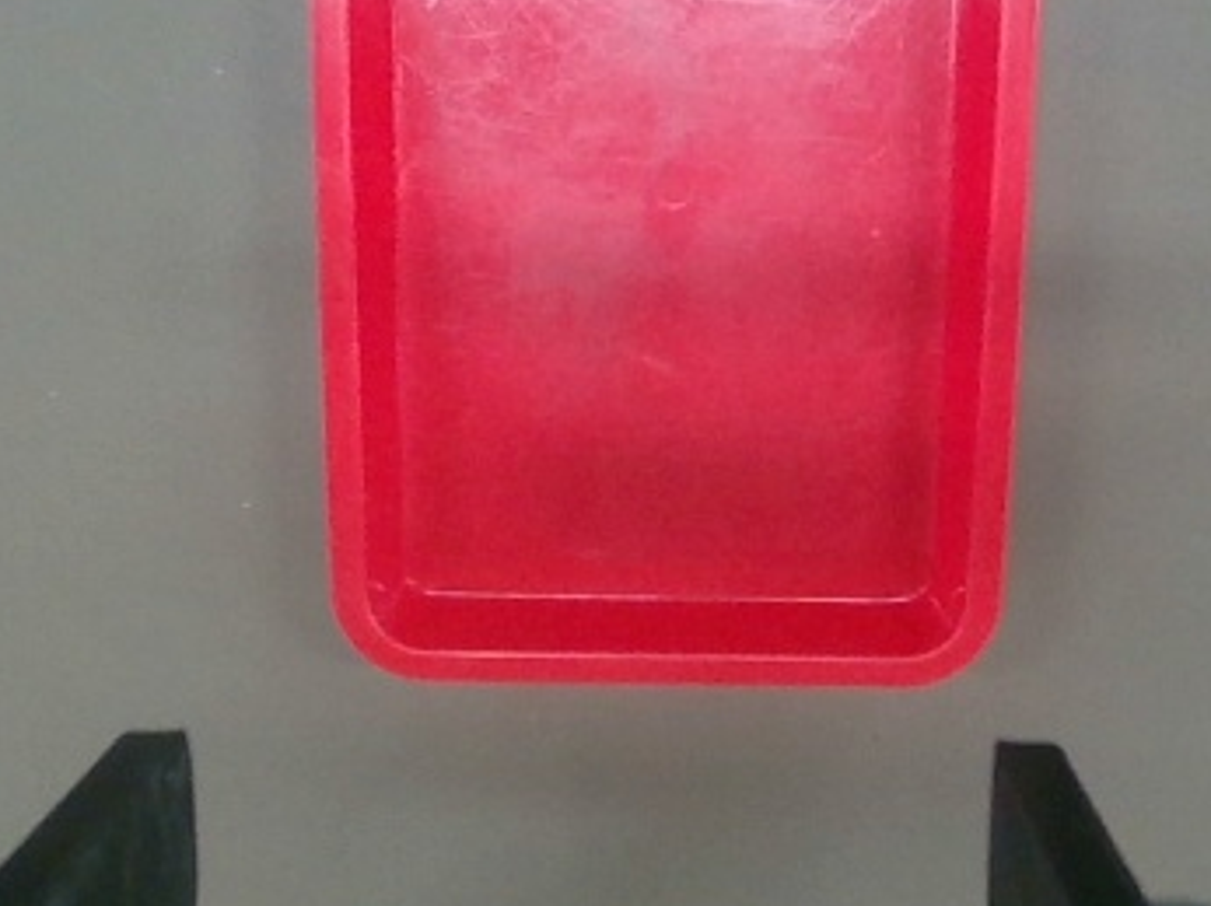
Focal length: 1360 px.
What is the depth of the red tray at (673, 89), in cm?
50.9
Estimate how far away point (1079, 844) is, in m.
0.123
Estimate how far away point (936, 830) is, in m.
0.584
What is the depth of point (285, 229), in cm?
53.4
